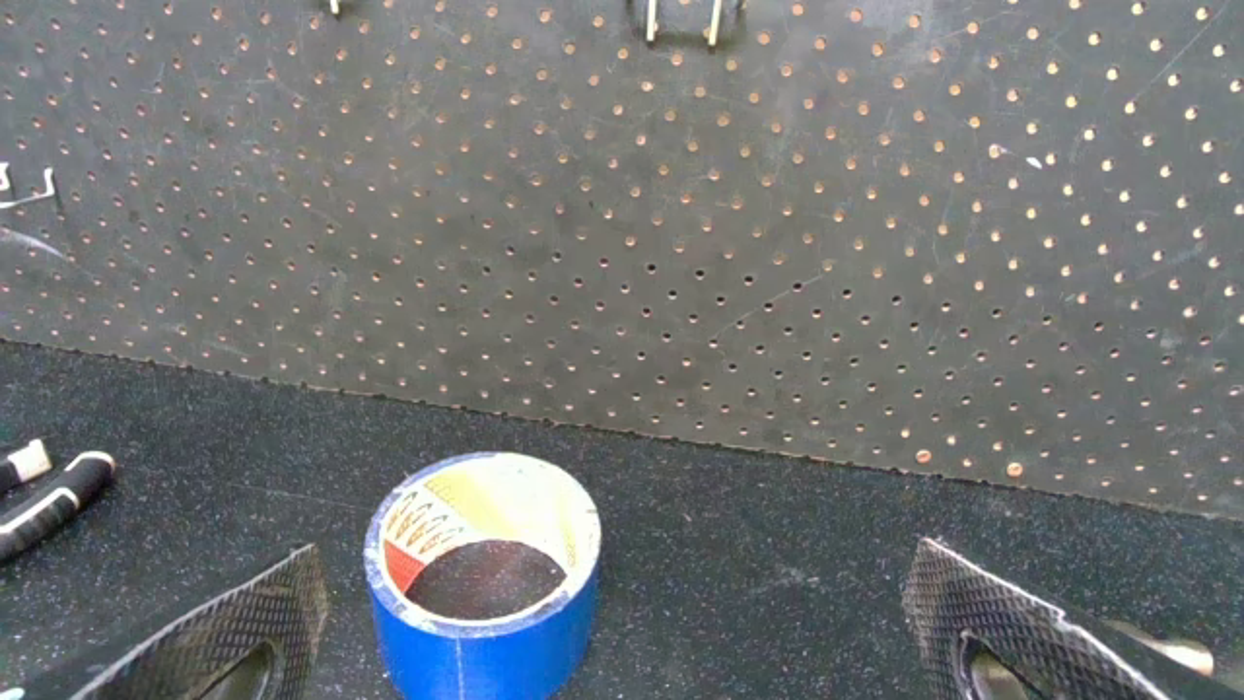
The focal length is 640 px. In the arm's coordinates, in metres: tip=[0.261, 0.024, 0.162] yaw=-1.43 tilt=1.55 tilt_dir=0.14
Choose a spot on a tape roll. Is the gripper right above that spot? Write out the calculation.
Tape roll: at (488, 572)
Spot straight below the gripper: below the image
Offset right in the image ~ -0.048 m
Offset up in the image ~ 0.131 m
Image right, in the arm's axes = (cos(yaw), sin(yaw)) = (cos(-1.43), sin(-1.43)) = (0.140, -0.990)
Image up, in the arm's axes = (-sin(yaw), cos(yaw)) = (0.990, 0.140)
Move = offset right * image right + offset up * image up = -0.048 * (0.140, -0.990) + 0.131 * (0.990, 0.140) = (0.123, 0.066) m
Goal = tip + move = (0.261, 0.024) + (0.123, 0.066) = (0.384, 0.090) m
Length of the move = sqrt(0.123**2 + 0.066**2) = 0.140 m
Lined up (within 0.02 m)? 0.140 >= 0.02, so no
